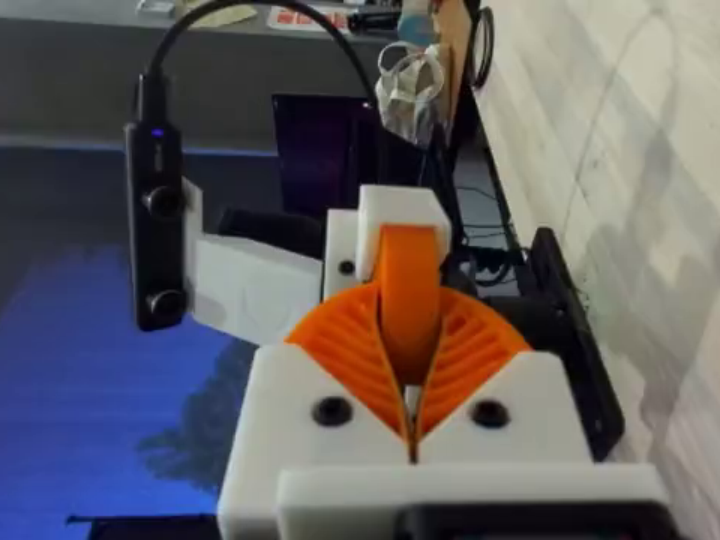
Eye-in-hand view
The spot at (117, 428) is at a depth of 225 centimeters.
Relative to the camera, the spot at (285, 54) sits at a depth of 266 centimeters.
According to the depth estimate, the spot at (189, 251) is 33 centimeters from the camera.
